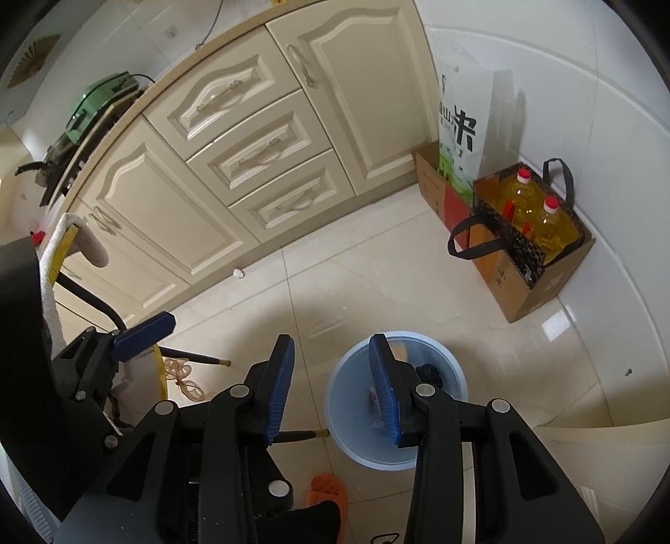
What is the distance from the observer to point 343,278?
0.835 m

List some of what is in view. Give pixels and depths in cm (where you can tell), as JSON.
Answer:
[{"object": "bin", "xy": [456, 378], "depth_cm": 35.4}, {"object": "orange slipper", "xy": [326, 493], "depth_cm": 48.2}, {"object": "black trash bag", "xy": [429, 372]}]

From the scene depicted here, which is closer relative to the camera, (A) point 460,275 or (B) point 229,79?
(B) point 229,79

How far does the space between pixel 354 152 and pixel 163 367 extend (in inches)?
29.91

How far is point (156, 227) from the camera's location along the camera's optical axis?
0.739m

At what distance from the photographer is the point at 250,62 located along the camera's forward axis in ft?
1.476

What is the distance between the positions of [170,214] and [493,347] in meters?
1.043

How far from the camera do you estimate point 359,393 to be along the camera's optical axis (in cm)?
52.5

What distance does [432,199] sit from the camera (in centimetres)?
79.3

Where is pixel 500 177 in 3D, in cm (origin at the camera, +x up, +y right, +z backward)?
(22.6, 39.7, -47.4)

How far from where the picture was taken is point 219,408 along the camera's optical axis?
0.067 m

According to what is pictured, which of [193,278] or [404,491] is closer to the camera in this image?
[404,491]

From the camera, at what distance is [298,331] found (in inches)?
31.27

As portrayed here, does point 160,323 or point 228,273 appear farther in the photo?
point 228,273

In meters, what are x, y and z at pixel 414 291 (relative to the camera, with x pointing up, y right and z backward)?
(-0.047, 0.246, -0.720)

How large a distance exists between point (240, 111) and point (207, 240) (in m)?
0.475

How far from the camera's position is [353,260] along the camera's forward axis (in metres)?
0.855

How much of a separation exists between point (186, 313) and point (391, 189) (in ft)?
3.379
